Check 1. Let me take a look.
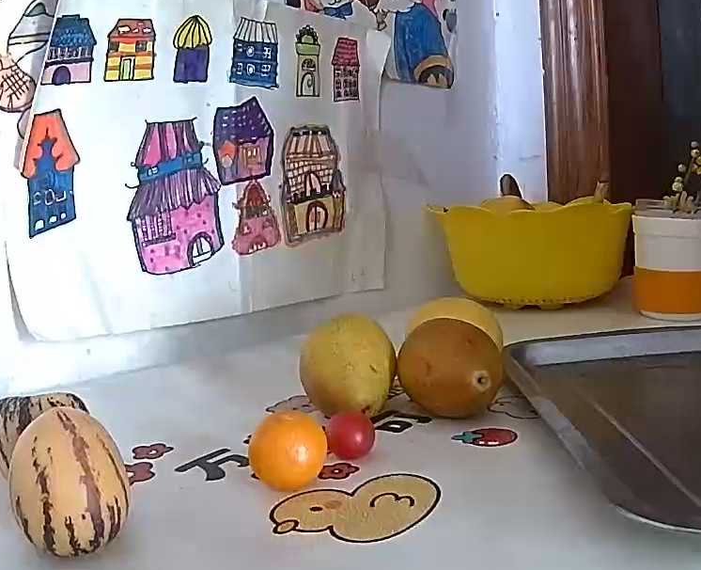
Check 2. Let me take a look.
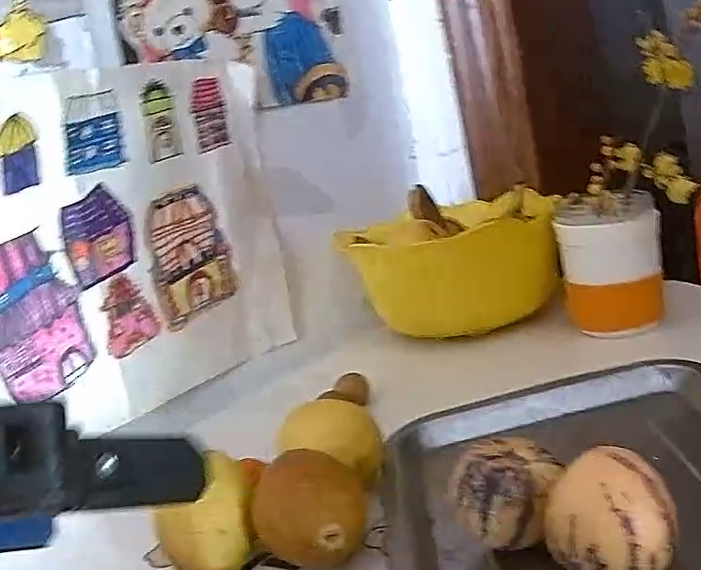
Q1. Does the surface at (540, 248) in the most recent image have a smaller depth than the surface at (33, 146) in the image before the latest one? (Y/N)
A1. N

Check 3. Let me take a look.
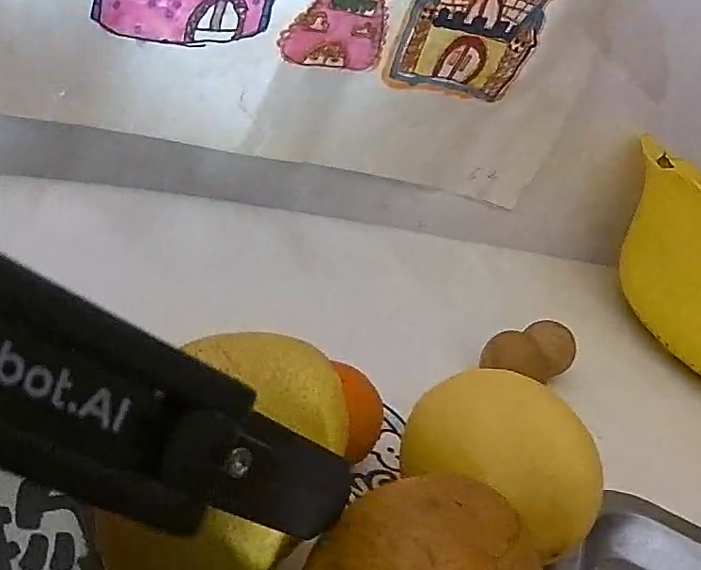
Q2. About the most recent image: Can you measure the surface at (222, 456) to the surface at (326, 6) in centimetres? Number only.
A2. 23.8

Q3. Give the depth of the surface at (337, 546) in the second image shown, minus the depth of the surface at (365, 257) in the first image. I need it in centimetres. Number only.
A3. -36.9

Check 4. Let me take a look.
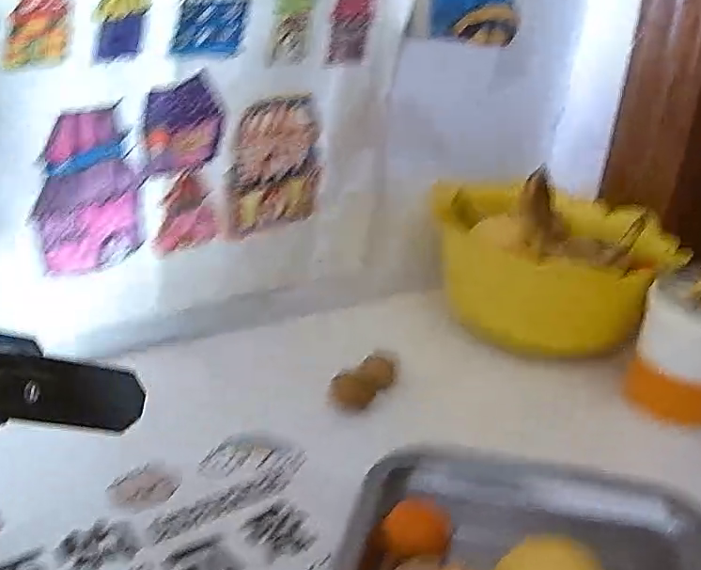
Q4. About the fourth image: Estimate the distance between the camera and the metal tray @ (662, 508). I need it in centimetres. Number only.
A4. 36.4

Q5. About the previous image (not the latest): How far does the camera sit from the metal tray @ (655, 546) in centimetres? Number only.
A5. 21.4

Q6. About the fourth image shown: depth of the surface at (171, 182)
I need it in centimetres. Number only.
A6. 46.4

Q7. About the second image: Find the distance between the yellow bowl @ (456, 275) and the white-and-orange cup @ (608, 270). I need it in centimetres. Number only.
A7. 11.8

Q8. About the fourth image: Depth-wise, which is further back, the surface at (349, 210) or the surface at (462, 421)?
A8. surface at (349, 210)

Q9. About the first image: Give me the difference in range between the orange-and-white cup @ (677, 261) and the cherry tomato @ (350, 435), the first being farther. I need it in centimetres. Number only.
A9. 25.3

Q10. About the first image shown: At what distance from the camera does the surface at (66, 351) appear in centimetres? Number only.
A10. 44.4

